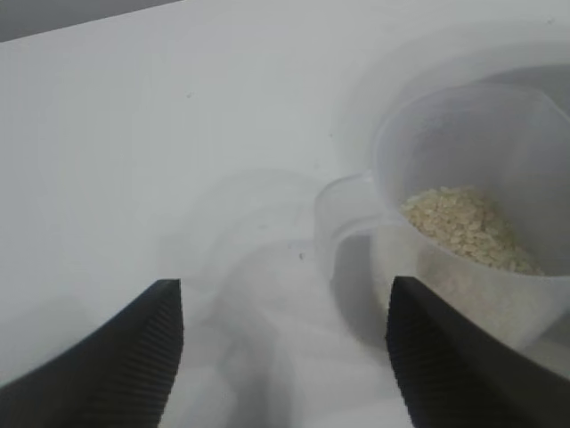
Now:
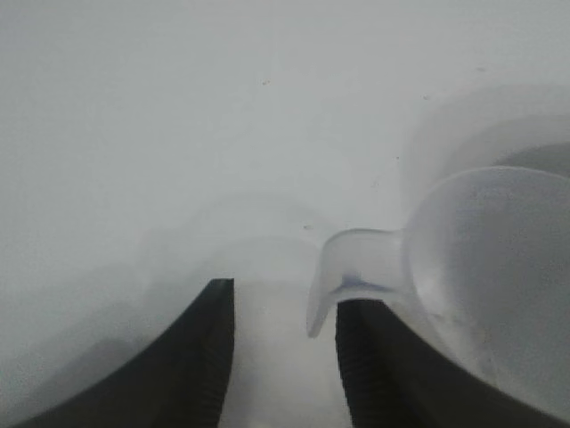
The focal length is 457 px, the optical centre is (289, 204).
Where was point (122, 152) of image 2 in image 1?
[66, 213]
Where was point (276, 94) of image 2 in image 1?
[202, 114]
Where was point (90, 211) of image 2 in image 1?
[50, 281]
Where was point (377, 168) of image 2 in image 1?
[314, 161]
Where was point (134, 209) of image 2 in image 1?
[93, 266]
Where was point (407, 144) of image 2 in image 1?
[336, 129]
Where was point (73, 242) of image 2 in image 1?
[42, 317]
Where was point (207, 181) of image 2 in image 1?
[157, 218]
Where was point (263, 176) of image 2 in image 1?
[209, 198]
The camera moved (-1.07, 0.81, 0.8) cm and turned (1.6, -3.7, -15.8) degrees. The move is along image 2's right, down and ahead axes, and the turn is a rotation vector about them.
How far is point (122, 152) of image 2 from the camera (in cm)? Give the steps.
Same point in image 1: (66, 213)
Lens distortion: small
Without the rotation = (66, 213) rotated by (-1.6, 3.7, 15.8) degrees = (105, 170)
Disparity in y = 170 - 152 = 18 px
Pixels from centre = 170 - 204 = -34 px
Depth = (focal length · move down - pixels from centre · move ahead) / disparity = (457 · 0.81 - (-34) · 0.8) / 18 = (370.17 - (-27.2)) / 18 = 397.37 / 18 = 22.1 cm
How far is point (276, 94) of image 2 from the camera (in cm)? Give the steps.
Same point in image 1: (202, 114)
Lens distortion: small
Without the rotation = (202, 114) rotated by (-1.6, 3.7, 15.8) degrees = (258, 112)
Disparity in x = 258 - 276 = -18 px
Pixels from centre = 258 - 289 = -31 px
Depth = (focal length · move right - pixels from centre · move ahead) / disparity = (457 · (-1.07) - (-31) · 0.8) / (-18) = (-488.99 - (-24.8)) / (-18) = -464.19 / (-18) = 25.8 cm
